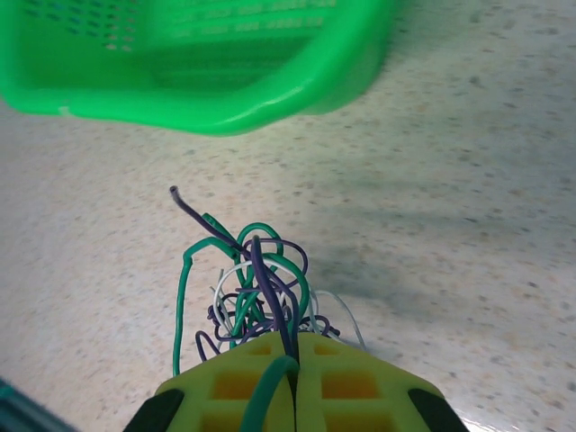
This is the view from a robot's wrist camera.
Which of point (126, 237) and the green basket located at (208, 108) is at the front, depth-wise?
Answer:
green basket located at (208, 108)
Which of point (79, 19) and point (6, 166) is at the front, depth-wise?
Answer:
point (79, 19)
Which of point (548, 247) and point (87, 175) is at the front, depth-wise?
Answer:
point (548, 247)
Which of point (168, 116) and point (35, 417) is at the front, depth-wise?
Answer:
point (168, 116)
What is the true 3D distance from the green basket located at (208, 108) to point (126, 237)? Use inches. Just the number.
Answer:
8.2
